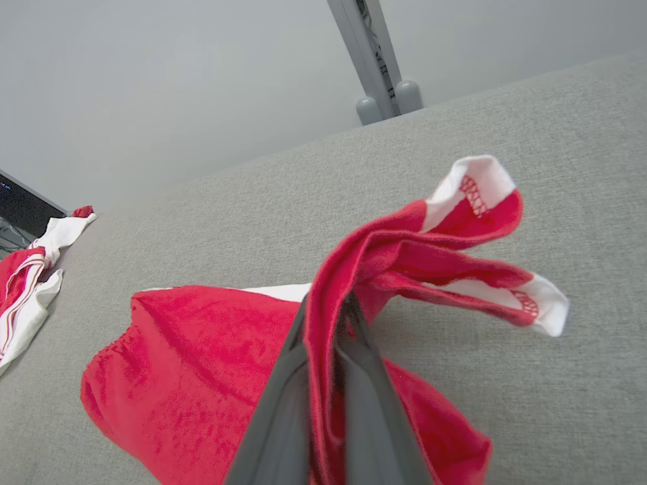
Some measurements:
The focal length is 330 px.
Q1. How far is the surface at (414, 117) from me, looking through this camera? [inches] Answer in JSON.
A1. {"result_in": 12.7}

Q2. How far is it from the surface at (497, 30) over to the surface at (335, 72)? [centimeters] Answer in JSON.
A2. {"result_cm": 24.8}

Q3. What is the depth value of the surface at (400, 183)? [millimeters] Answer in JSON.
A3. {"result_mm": 264}

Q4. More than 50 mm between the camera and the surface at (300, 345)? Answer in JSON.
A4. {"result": true}

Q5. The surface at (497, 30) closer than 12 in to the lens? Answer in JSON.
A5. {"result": false}

